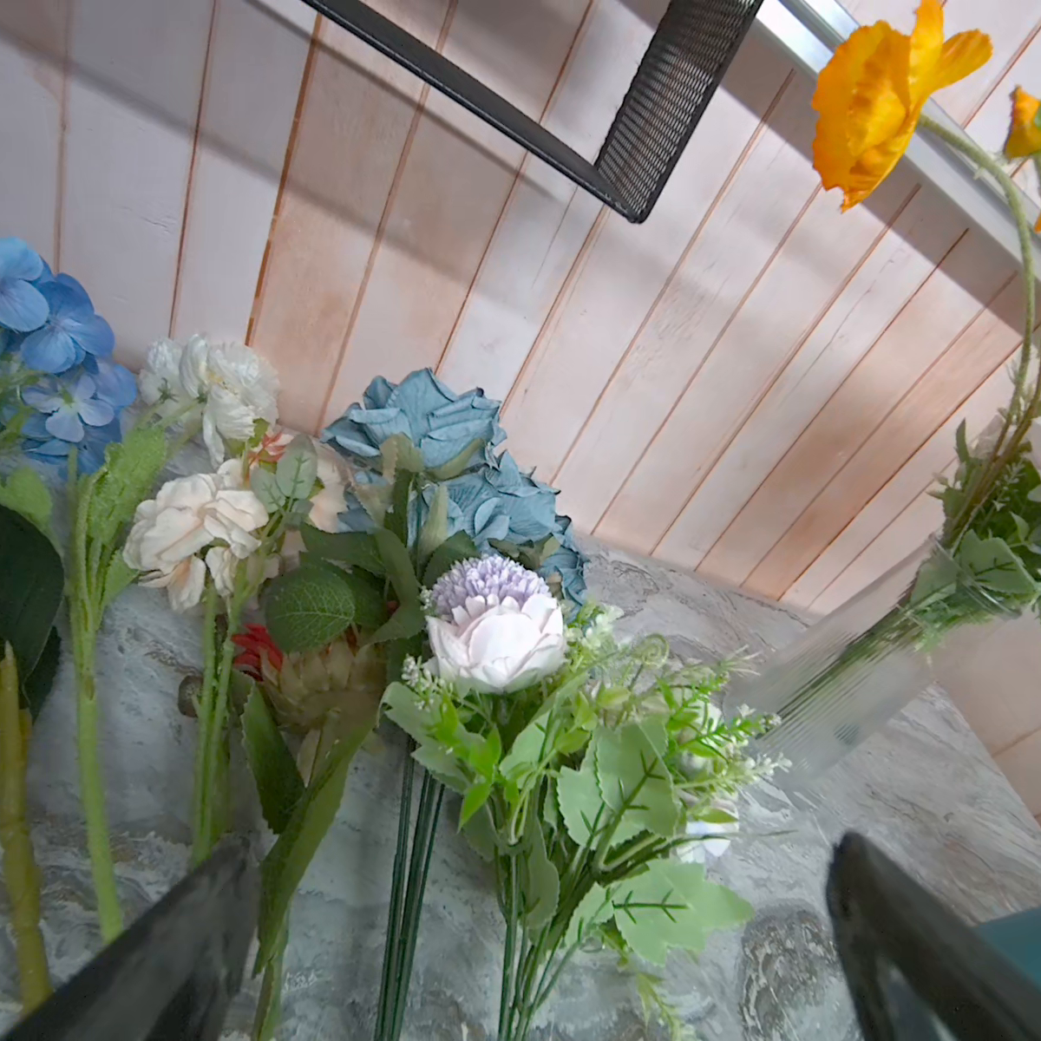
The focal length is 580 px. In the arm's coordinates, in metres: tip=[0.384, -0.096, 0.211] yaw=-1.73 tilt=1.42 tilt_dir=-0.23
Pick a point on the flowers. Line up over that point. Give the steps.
Flowers: at (497, 631)
Spot straight below the gripper: below the image
Offset right in the image ≈ 0.015 m
Offset up in the image ≈ 0.112 m
Image right, in the arm's axes = (cos(yaw), sin(yaw)) = (cos(-1.73), sin(-1.73)) = (-0.159, -0.987)
Image up, in the arm's axes = (-sin(yaw), cos(yaw)) = (0.987, -0.159)
Move = offset right × image right + offset up × image up = 0.015 × (-0.159, -0.987) + 0.112 × (0.987, -0.159) = (0.108, -0.033) m
Target = tip + move = (0.384, -0.096) + (0.108, -0.033) = (0.492, -0.129) m
Length of the move = √(0.108² + (-0.033)²) = 0.113 m
Lined up already (within 0.02 m)? 0.113 ≥ 0.02, so no
